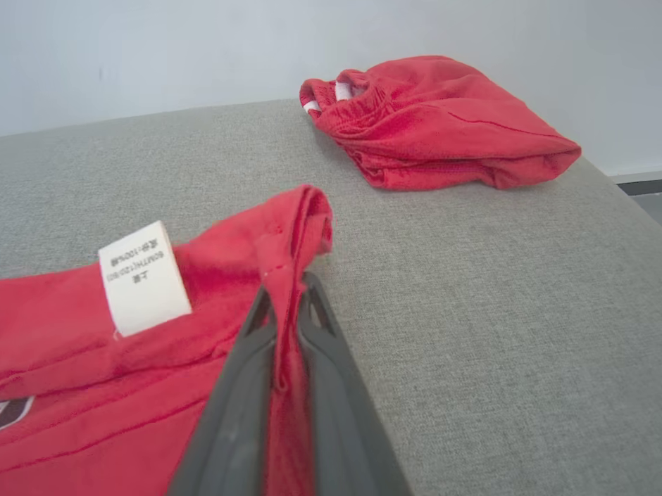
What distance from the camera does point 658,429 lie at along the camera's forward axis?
141mm

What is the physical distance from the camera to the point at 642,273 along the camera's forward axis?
20.1 centimetres

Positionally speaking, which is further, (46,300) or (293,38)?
(293,38)

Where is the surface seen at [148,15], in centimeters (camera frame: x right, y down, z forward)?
(-22.5, -28.8, 42.5)

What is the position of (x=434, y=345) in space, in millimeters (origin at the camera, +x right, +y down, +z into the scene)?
(49, 47, 165)

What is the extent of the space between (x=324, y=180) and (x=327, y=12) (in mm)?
329

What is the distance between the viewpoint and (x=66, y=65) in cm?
44.0

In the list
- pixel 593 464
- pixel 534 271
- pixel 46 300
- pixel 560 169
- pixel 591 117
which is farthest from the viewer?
pixel 591 117

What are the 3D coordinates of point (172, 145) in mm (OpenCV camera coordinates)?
(-136, -89, 294)

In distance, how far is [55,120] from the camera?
1.578 feet

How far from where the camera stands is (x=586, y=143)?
2.167 ft

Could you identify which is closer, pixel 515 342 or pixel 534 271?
pixel 515 342

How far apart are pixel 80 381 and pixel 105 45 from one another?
477 mm

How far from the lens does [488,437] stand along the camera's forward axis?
0.138 metres

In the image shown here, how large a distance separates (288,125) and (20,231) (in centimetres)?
22.1

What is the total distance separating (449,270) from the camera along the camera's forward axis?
0.196 m

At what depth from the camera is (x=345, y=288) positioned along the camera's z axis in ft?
0.608

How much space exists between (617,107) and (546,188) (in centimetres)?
53.0

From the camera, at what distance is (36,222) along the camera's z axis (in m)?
0.217

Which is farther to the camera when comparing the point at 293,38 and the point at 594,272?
the point at 293,38

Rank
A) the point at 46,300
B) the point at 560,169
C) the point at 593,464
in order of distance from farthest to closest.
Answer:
1. the point at 560,169
2. the point at 46,300
3. the point at 593,464

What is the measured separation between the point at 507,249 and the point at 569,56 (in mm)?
507

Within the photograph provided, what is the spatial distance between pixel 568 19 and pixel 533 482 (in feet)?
2.016
